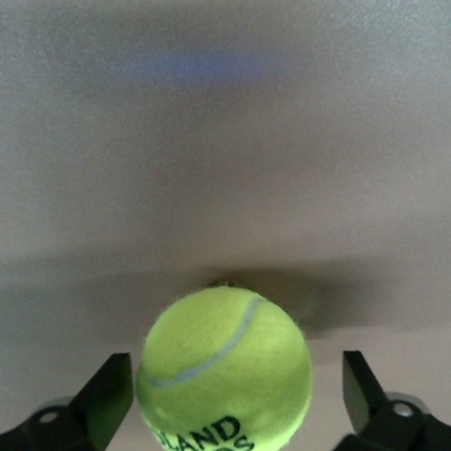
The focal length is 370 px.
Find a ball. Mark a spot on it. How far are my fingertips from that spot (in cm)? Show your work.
Where the fingertips would meet: pixel (237, 359), depth ≈ 16.4 cm
Ball: pixel (225, 376), depth ≈ 11.6 cm
Ahead = object depth − fingertip depth = 11.6 − 16.4 = -4.8 cm
Right of the fingertips ≈ -0.1 cm
Down from the fingertips ≈ -1.2 cm
Distance = √(ahead² + right² + down²) = √((-4.8)² + (-0.1)² + (-1.2)²) = 4.9 cm
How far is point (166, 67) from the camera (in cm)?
11.8
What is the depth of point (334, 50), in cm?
11.5
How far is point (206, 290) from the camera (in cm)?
14.4
